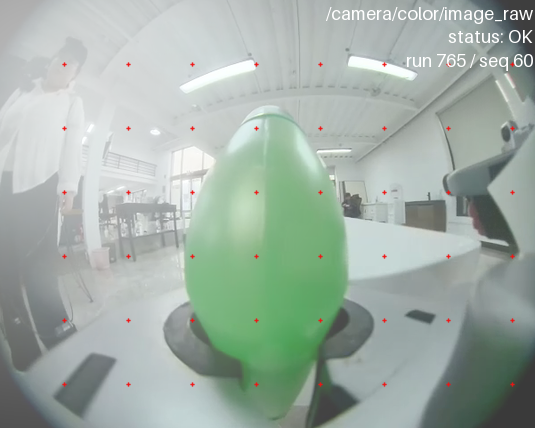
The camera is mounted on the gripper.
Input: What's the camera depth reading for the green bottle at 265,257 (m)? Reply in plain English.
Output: I'd estimate 0.06 m.
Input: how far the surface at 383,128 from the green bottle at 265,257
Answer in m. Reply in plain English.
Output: Somewhere around 5.09 m.
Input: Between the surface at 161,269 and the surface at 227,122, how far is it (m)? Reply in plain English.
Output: It's about 3.42 m.
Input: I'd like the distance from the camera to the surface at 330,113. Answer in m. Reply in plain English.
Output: Its depth is about 2.60 m.
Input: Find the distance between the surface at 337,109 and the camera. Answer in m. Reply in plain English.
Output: Somewhere near 2.41 m.
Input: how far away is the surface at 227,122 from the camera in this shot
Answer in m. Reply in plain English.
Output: About 2.93 m.
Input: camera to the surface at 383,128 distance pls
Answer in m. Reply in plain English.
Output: 2.82 m.
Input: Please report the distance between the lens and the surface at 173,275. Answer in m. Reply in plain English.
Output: 1.29 m or so.
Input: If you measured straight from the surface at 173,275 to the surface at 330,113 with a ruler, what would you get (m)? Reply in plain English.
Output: I get 4.27 m.
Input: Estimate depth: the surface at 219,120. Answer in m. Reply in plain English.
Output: I'd estimate 2.82 m.
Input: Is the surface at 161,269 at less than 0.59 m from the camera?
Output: nope
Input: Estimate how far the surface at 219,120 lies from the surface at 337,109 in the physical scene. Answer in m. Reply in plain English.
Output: They're about 2.83 m apart.
